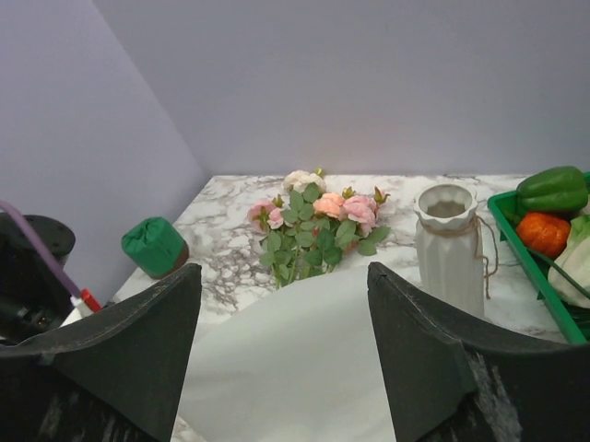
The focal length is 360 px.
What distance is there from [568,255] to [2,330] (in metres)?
0.666

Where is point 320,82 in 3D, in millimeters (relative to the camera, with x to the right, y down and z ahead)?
(49, -300, 769)

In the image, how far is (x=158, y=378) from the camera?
0.103 meters

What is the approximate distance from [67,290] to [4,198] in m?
0.519

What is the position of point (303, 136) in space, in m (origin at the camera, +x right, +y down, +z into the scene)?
(0.015, -0.214, 0.898)

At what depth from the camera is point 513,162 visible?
2.382 feet

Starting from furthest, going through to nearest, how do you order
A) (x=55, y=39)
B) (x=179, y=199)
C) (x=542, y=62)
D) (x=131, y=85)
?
(x=179, y=199), (x=131, y=85), (x=55, y=39), (x=542, y=62)

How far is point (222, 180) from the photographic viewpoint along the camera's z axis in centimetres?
111.8

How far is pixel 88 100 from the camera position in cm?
84.4

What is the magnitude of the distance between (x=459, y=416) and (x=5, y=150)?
2.970ft

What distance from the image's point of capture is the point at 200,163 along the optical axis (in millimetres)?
1147

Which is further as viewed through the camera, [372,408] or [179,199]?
[179,199]

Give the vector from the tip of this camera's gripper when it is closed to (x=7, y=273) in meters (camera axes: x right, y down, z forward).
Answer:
(-0.259, 0.027, 0.178)

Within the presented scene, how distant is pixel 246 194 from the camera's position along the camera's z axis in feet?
3.323

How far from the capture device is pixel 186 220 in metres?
1.023

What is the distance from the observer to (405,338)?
9.5 centimetres

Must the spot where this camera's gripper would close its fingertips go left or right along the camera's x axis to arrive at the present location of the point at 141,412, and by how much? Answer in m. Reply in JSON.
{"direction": "left", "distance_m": 0.034}

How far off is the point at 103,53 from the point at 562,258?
102.7 centimetres

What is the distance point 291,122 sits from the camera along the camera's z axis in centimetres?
88.1

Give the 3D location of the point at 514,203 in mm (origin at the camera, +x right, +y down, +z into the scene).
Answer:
(379, -33, 626)

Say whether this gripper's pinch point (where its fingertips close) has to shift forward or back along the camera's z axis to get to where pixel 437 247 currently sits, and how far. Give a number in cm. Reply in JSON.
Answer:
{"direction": "forward", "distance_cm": 27.7}

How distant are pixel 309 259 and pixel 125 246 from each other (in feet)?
1.423

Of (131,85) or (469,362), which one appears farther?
(131,85)

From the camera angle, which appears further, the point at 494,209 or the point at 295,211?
the point at 295,211

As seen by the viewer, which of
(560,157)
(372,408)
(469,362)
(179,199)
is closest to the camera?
(469,362)

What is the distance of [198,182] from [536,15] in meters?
0.931

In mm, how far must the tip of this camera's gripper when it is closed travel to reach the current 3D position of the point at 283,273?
570
